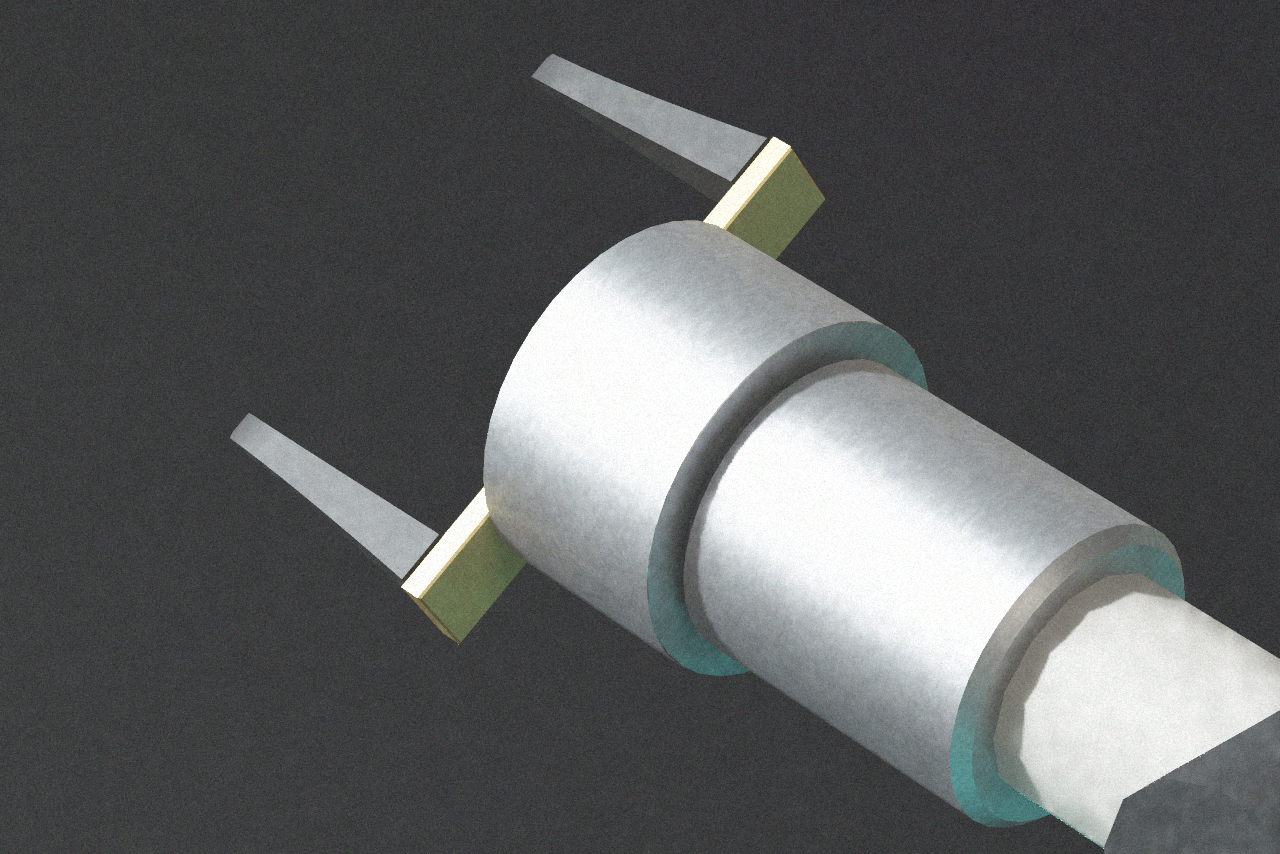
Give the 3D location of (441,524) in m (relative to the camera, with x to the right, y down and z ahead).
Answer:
(-0.097, 0.047, 2.428)

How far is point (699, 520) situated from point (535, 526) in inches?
1.70

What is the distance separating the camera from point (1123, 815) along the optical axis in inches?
36.48

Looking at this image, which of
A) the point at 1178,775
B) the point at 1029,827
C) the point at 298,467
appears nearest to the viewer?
the point at 1178,775

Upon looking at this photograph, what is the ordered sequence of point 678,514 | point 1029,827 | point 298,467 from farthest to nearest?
point 1029,827, point 298,467, point 678,514

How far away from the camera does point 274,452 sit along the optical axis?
3.521 feet

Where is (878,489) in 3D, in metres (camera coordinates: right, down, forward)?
(0.047, 0.012, 0.975)

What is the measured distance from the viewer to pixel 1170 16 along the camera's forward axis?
111.45 inches

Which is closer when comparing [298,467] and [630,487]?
[630,487]

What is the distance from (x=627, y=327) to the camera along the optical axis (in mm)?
1008

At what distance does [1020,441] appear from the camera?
2497 millimetres

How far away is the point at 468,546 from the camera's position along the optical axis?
1035 millimetres

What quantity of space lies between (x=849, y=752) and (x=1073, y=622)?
4.422 ft

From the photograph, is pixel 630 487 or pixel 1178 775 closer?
pixel 1178 775

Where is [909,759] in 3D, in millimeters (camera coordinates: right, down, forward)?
(52, 65, 972)

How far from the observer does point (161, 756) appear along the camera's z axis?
2280 mm

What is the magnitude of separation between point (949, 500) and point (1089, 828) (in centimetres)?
6.9

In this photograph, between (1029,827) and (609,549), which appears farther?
(1029,827)

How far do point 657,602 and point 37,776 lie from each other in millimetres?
1298

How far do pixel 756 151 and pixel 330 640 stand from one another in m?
1.32

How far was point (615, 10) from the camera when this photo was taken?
110.94 inches

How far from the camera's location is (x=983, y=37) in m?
2.81

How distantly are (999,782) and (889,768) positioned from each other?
1.32 m
